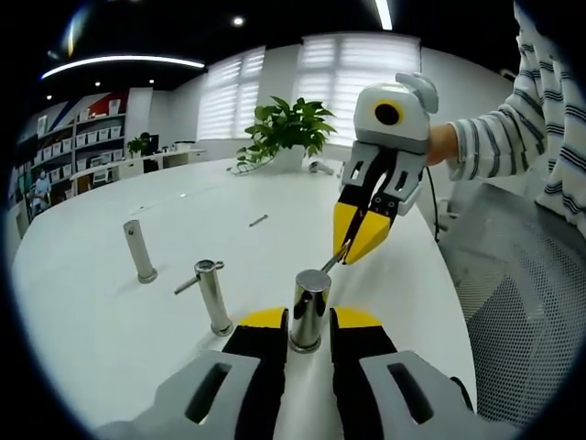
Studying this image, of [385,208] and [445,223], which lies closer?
[385,208]

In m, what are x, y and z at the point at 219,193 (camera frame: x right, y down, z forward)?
(-0.221, -0.077, 0.452)

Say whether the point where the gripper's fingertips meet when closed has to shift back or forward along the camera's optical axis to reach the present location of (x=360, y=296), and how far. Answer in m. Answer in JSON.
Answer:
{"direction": "forward", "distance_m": 0.067}

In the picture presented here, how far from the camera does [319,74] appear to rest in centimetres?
212.4

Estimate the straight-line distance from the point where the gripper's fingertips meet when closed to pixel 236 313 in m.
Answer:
0.072

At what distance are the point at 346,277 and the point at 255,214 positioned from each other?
212mm

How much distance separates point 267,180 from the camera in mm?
658

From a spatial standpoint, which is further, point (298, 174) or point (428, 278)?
point (298, 174)

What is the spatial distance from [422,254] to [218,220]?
0.347 metres

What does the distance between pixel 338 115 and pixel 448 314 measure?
2.593 m

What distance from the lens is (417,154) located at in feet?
0.532

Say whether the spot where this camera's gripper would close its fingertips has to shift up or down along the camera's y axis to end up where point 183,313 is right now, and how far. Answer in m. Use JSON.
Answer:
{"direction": "down", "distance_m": 0.019}

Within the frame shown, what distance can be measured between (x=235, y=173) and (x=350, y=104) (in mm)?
2127

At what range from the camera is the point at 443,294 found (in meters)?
0.184

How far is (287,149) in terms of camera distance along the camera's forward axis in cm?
80.2

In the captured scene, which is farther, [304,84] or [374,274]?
[304,84]

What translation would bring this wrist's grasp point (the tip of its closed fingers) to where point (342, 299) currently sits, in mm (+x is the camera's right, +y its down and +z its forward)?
(32, 15, 63)

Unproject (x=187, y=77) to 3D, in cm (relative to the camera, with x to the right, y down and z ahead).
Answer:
(-296.0, -363.4, 307.4)

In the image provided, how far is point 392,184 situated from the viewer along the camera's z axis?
0.520ft

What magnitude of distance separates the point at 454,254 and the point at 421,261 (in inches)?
3.17

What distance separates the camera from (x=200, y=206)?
36.0 cm

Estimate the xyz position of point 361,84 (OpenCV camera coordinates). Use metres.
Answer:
(0.705, -1.803, 1.970)

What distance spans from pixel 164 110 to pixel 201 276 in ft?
19.642

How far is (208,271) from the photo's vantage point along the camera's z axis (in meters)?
0.101

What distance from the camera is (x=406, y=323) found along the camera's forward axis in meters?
0.148

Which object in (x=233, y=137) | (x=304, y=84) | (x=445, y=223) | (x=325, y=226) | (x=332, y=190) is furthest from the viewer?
(x=233, y=137)

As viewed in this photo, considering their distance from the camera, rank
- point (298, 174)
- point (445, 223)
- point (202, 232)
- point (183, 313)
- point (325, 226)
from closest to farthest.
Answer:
point (183, 313), point (202, 232), point (325, 226), point (298, 174), point (445, 223)
